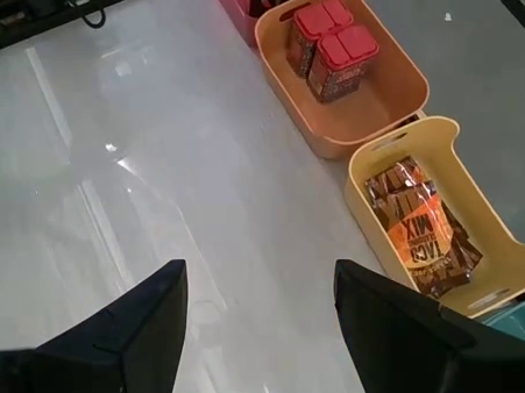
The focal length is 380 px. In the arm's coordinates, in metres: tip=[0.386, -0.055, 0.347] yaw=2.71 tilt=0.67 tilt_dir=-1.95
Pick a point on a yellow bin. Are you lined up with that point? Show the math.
Yellow bin: pixel (510, 271)
Going straight down, the gripper lands at: (248, 318)
Error right in the picture ≈ 0.282 m
Error up in the picture ≈ 0.045 m
Picture right, in the arm's axes = (cos(yaw), sin(yaw)) = (cos(2.71), sin(2.71)) = (-0.908, 0.418)
Picture up, in the arm's axes = (-sin(yaw), cos(yaw)) = (-0.418, -0.908)
Move = error right × picture right + error up × picture up = 0.282 × (-0.908, 0.418) + 0.045 × (-0.418, -0.908) = (-0.275, 0.077) m
Goal = tip + move = (0.386, -0.055) + (-0.275, 0.077) = (0.111, 0.022) m
Distance to move = √((-0.275)² + 0.077²) = 0.286 m
Lined up (within 0.02 m)? 0.286 ≥ 0.02, so no
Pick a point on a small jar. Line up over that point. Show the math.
Small jar: pixel (347, 50)
Going straight down, the gripper lands at: (248, 318)
Error right in the picture ≈ 0.121 m
Error up in the picture ≈ 0.302 m
Picture right, in the arm's axes = (cos(yaw), sin(yaw)) = (cos(2.71), sin(2.71)) = (-0.908, 0.418)
Picture up, in the arm's axes = (-sin(yaw), cos(yaw)) = (-0.418, -0.908)
Move = error right × picture right + error up × picture up = 0.121 × (-0.908, 0.418) + 0.302 × (-0.418, -0.908) = (-0.236, -0.224) m
Goal = tip + move = (0.386, -0.055) + (-0.236, -0.224) = (0.150, -0.279) m
Distance to move = √((-0.236)² + (-0.224)²) = 0.325 m
Already lined up (within 0.02 m)? 0.325 ≥ 0.02, so no
